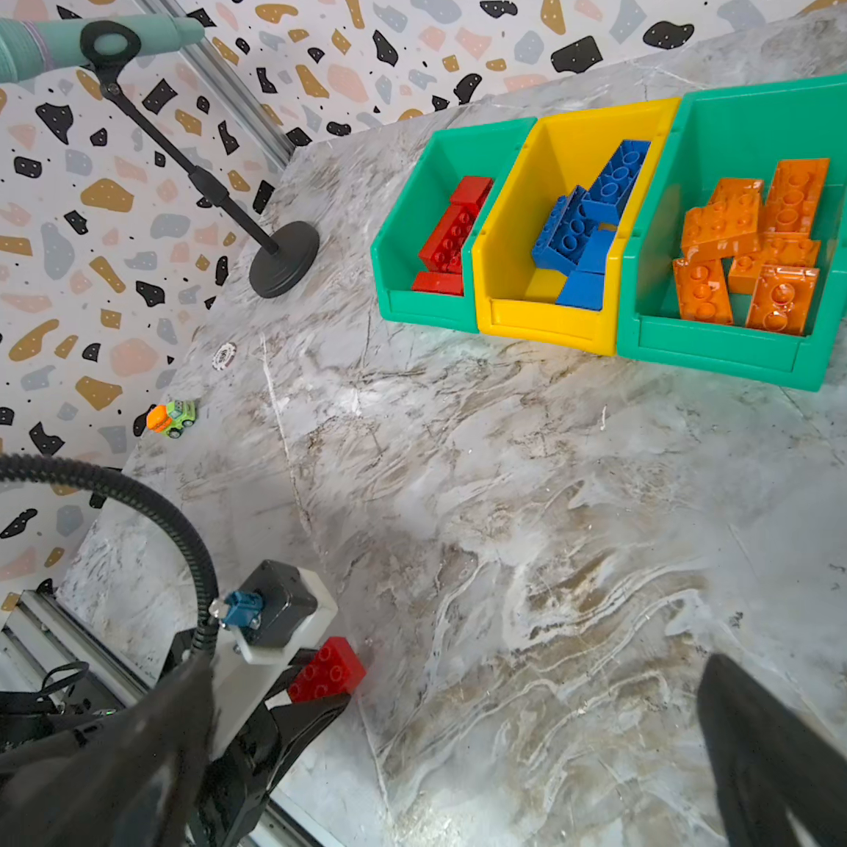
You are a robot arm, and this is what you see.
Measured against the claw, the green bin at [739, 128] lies right.
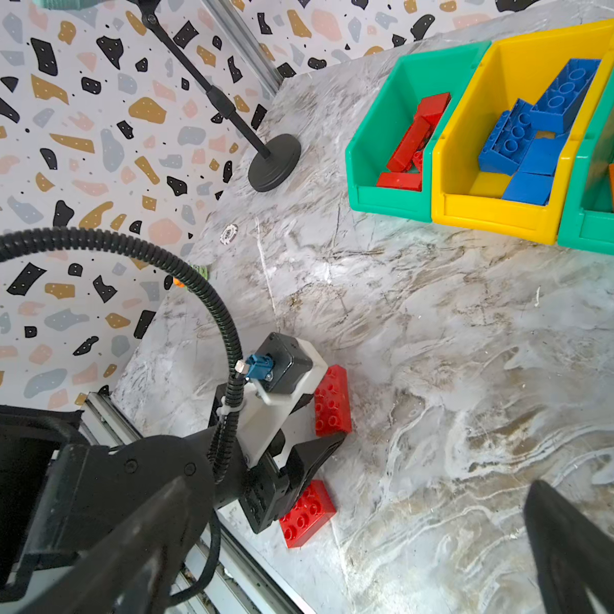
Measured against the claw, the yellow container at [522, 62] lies right.
